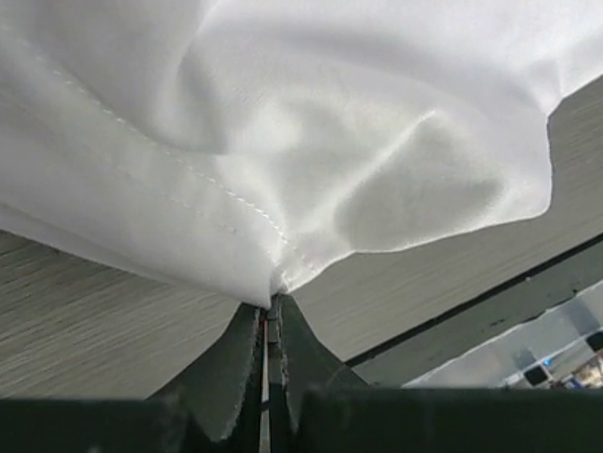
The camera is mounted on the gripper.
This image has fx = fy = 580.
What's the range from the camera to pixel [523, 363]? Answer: 733 mm
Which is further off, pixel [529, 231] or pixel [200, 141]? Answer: Pixel [529, 231]
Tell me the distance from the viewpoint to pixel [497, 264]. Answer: 285 mm
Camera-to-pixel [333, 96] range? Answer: 113 mm
